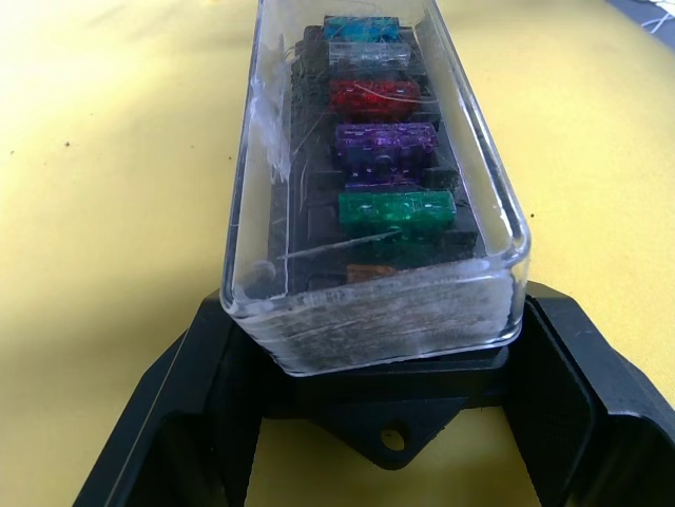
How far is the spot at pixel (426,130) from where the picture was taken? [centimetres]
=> About 8.5 cm.
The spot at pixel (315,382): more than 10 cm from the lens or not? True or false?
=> False.
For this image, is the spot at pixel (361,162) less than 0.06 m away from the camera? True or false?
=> False.
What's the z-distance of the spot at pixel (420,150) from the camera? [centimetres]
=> About 8.1 cm.
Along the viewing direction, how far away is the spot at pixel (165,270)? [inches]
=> About 4.5 in.
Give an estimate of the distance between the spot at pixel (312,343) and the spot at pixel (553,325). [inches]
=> About 1.5 in.
